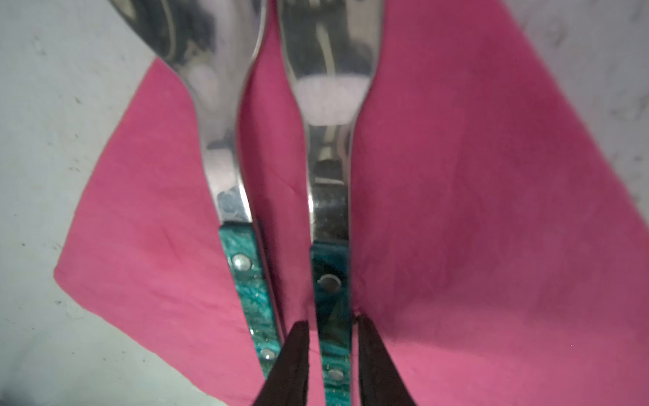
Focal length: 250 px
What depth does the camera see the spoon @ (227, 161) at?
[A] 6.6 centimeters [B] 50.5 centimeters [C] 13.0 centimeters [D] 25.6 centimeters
A
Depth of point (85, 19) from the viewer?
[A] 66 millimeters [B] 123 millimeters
A
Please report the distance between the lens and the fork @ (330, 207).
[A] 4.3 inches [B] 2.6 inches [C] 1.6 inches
B
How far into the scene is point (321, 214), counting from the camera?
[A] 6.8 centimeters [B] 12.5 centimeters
A
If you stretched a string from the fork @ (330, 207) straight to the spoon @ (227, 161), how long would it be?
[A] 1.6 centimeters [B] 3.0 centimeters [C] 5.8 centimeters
B
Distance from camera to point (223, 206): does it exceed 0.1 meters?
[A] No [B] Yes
A
